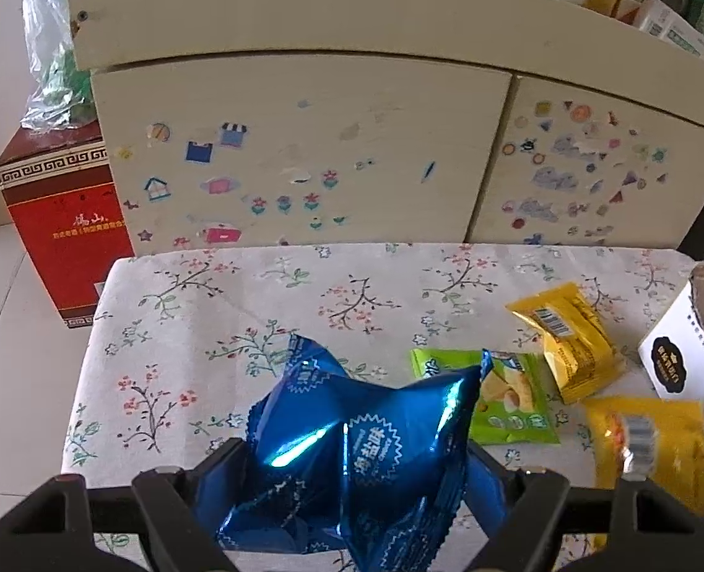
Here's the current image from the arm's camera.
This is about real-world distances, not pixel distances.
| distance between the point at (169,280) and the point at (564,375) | 27.0 cm |
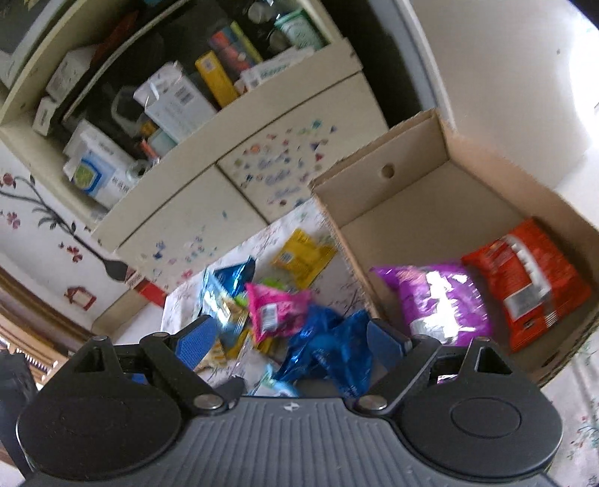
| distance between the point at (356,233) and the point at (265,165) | 18.3 cm |
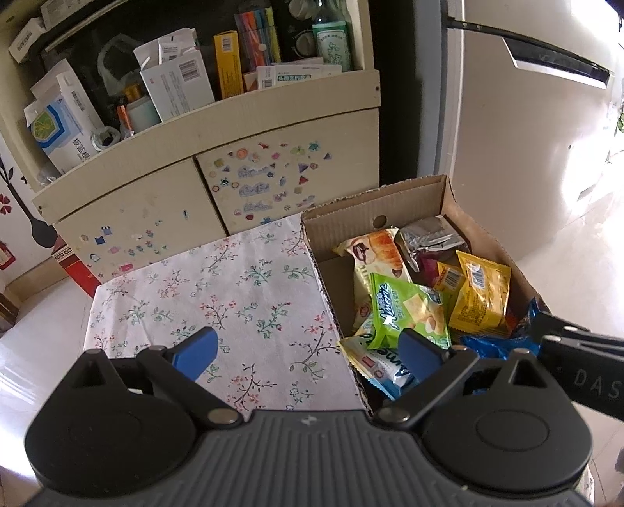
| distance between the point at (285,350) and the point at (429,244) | 19.9 cm |
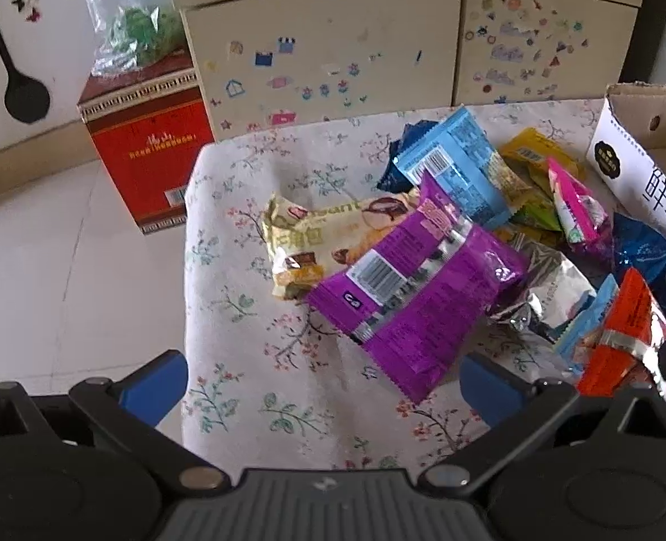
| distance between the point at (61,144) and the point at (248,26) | 77.1 cm |
